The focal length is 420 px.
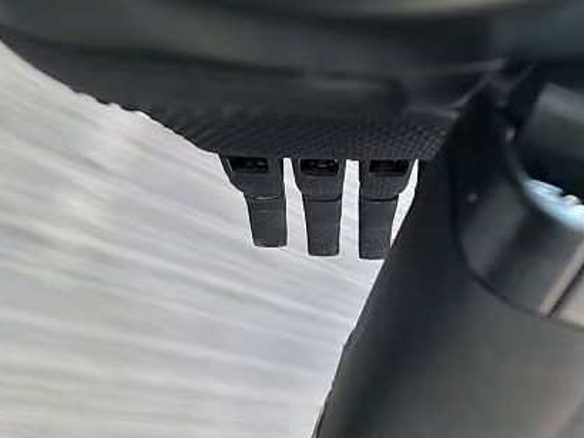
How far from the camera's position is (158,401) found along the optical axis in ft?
2.071

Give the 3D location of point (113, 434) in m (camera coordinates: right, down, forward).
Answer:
(-0.250, 0.302, 0.596)

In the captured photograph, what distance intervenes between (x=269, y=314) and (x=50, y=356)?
31.4cm

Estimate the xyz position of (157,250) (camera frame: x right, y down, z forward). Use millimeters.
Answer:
(-196, 49, 658)

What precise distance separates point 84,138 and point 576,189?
0.667m

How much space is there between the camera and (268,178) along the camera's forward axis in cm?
12.0

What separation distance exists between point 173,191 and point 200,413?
0.347 meters

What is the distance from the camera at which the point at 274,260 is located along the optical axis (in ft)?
2.470

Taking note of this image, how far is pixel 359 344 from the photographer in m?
0.065

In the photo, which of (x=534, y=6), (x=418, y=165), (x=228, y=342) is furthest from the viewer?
(x=228, y=342)

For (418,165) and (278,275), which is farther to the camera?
(278,275)

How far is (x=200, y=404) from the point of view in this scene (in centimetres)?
65.9

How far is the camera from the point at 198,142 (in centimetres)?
8.2

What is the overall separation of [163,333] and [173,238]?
144 mm

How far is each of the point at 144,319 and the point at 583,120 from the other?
0.661 metres

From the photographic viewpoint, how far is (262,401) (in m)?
0.708

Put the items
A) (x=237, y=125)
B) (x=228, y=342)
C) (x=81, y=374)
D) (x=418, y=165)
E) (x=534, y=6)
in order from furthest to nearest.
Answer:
(x=228, y=342), (x=81, y=374), (x=418, y=165), (x=237, y=125), (x=534, y=6)

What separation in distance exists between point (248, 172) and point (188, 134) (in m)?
0.038

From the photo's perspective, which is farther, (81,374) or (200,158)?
(200,158)

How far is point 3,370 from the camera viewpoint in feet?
1.810

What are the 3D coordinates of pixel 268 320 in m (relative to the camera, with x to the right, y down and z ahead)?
(-0.042, 0.176, 0.734)

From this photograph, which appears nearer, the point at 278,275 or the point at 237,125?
the point at 237,125

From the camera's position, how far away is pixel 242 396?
0.694 metres
